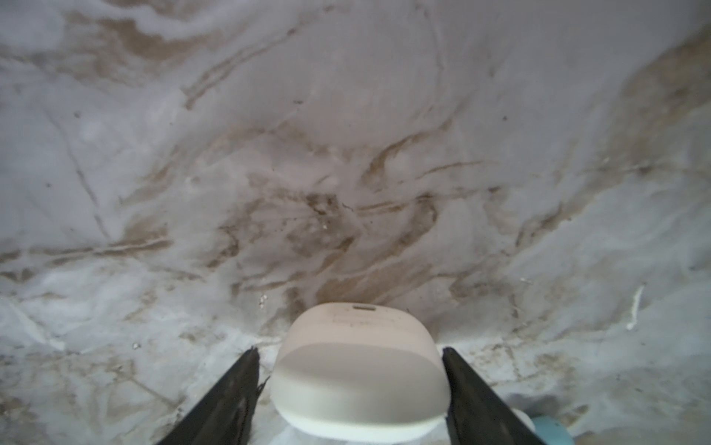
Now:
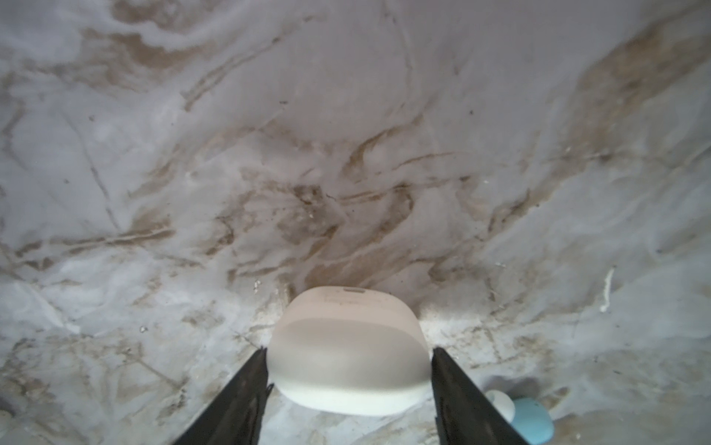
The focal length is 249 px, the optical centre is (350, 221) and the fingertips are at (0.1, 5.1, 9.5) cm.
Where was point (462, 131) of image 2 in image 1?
[494, 138]
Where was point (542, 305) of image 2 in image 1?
[567, 323]
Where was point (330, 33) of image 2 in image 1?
[352, 25]
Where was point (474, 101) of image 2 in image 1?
[509, 105]
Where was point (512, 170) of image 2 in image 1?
[545, 181]
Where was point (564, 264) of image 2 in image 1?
[593, 281]
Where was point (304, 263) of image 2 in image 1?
[316, 277]
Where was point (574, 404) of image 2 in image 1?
[593, 422]
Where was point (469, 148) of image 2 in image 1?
[500, 157]
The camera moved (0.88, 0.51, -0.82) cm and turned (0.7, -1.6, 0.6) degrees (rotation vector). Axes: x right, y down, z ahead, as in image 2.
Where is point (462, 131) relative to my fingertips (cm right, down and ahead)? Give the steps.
Match in image 1: (494, 138)
Lens distortion: small
Without the rotation = (494, 138) rotated by (-0.7, 1.6, -0.6) degrees = (502, 138)
Shift in x = 502 − 462 = 40 px
Pixels from centre = 502 − 350 = 152 px
Depth = (focal length × move right − pixels from centre × move ahead) / shift = (249 × 0.88 − 152 × (-0.82)) / 40 = (219.12 − (-124.64)) / 40 = 343.76 / 40 = 8.6 cm
Right of the camera ≈ 3.9 cm
Down from the camera ≈ -2.9 cm
Offset = (right, down, depth) − fingertips = (3.9, -2.9, 8.6) − (0.1, 5.1, 9.5) = (3.8, -8.0, -0.9) cm
Would the fingertips close on that exact spot? no
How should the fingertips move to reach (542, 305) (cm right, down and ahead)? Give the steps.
Match in image 1: (567, 323)
Lens distortion: small
Without the rotation = (567, 323) rotated by (-0.7, 1.6, -0.6) degrees = (582, 327)
Shift in x = 582 − 542 = 40 px
Pixels from centre = 582 − 350 = 232 px
Depth = (focal length × move right − pixels from centre × move ahead) / shift = (249 × 0.88 − 232 × (-0.82)) / 40 = (219.12 − (-190.24)) / 40 = 409.36 / 40 = 10.2 cm
Right of the camera ≈ 7.9 cm
Down from the camera ≈ 3.2 cm
Offset = (right, down, depth) − fingertips = (7.9, 3.2, 10.2) − (0.1, 5.1, 9.5) = (7.8, -1.9, 0.7) cm
Would the fingertips close on that exact spot? no
